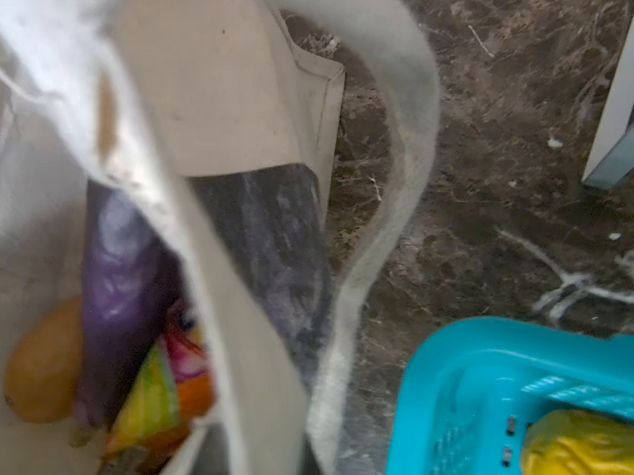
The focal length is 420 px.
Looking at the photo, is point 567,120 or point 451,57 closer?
point 567,120

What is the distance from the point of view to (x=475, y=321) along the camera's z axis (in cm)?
17.1

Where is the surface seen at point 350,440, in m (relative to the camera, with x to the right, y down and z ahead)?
(0.018, 0.120, 0.280)

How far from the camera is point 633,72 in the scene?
261mm

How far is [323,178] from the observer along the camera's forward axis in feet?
1.002

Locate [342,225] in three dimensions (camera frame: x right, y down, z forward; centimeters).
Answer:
(1.5, -0.9, 29.9)

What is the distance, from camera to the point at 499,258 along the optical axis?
271 millimetres

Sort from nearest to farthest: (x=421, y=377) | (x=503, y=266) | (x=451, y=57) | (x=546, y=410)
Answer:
1. (x=421, y=377)
2. (x=546, y=410)
3. (x=503, y=266)
4. (x=451, y=57)

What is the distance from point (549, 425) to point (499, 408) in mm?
33

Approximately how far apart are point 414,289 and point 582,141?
12.6cm

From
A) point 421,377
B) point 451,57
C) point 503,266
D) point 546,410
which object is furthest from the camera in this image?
point 451,57

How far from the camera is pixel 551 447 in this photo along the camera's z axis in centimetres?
21.4

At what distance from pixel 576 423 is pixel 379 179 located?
16.0cm

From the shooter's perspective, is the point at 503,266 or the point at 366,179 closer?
the point at 503,266

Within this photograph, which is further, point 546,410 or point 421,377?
point 546,410

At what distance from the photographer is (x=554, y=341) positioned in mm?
164

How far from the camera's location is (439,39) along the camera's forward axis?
29.6cm

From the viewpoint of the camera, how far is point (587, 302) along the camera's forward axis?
0.842 ft

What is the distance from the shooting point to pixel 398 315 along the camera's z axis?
0.925 feet

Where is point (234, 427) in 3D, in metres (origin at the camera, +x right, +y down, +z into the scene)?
(-0.014, 0.029, 0.070)

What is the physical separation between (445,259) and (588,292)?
0.241 feet

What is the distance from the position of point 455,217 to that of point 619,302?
3.56 inches

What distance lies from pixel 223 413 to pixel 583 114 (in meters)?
0.278
